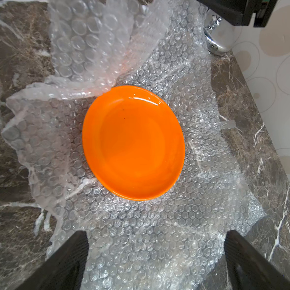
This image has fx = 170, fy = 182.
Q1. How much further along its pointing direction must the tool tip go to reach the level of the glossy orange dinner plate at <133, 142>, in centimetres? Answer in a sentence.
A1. The approach depth from the fingertips to the glossy orange dinner plate at <133, 142> is about 15.5 centimetres.

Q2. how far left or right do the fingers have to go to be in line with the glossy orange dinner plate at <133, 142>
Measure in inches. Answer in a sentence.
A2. Laterally, the glossy orange dinner plate at <133, 142> lies away from the gripper tips by 1.3 inches left.

